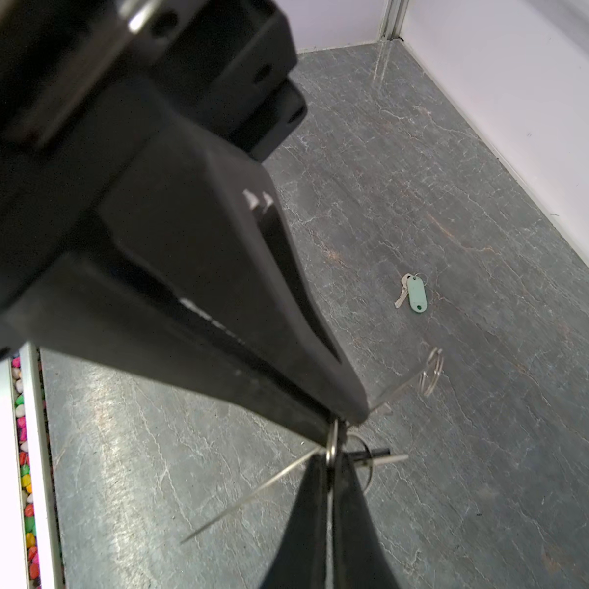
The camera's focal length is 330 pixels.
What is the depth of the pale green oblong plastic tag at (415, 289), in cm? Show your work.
True size: about 4.7 cm
Edge pixels: (414, 276), (419, 312)
Size in the image = sqrt((419 - 414)^2 + (312 - 276)^2) = 36 px
Distance = focal length * true size / size in the image = 330 * 4.7 / 36 = 43.1 cm
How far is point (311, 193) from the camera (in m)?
0.49
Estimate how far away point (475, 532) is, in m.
0.33
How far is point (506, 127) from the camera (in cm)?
57.8
